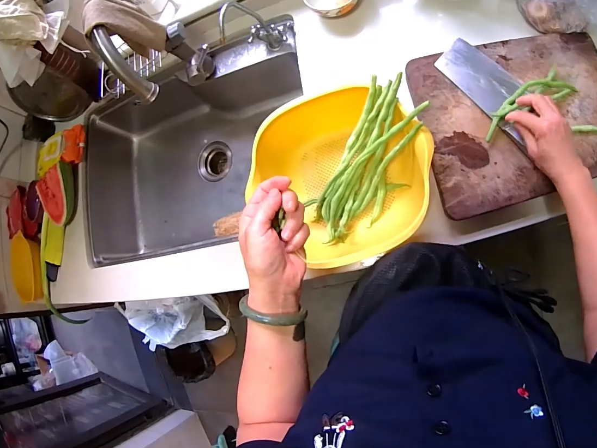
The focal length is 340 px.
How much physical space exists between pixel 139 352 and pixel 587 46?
2200 mm

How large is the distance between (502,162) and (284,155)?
1.181 feet

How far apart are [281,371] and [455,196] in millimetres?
353

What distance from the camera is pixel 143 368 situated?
1.665m

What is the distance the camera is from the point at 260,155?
0.533 meters

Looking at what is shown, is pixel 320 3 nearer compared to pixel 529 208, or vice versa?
pixel 529 208

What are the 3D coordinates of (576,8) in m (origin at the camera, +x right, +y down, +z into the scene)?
(0.497, -0.392, 0.360)

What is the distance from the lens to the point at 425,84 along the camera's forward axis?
48.5 centimetres

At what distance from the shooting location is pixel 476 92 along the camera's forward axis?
0.453 metres

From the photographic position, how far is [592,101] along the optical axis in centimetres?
38.7

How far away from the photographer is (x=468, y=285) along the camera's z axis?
390 mm

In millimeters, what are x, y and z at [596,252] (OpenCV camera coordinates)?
(340, 49, 279)

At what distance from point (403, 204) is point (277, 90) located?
1.844 feet

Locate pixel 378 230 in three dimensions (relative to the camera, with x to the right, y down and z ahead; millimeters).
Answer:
(126, 12, 527)

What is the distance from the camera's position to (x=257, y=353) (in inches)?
13.81

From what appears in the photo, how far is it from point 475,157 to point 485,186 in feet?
0.163

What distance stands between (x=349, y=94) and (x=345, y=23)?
0.158 m

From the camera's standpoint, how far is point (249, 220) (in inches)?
13.29

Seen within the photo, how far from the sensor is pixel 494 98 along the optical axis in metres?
0.441
